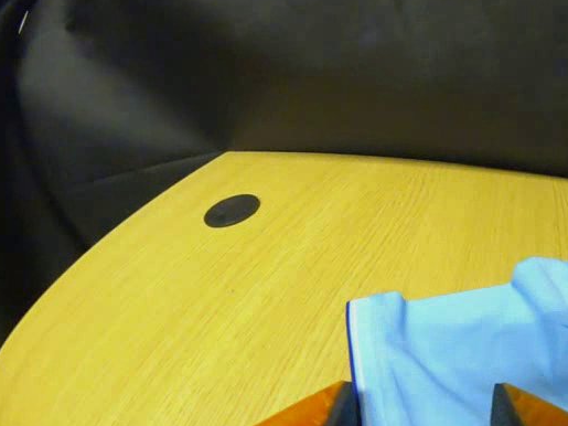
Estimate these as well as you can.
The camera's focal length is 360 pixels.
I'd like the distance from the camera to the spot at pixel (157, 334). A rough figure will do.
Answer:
Approx. 201 millimeters
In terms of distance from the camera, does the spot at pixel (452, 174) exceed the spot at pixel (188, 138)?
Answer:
No
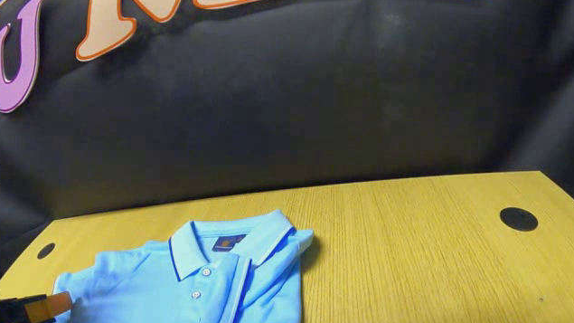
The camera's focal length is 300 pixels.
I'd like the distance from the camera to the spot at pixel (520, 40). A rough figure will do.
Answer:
Approx. 318 millimeters
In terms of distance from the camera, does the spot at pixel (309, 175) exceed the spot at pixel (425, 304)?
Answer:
Yes
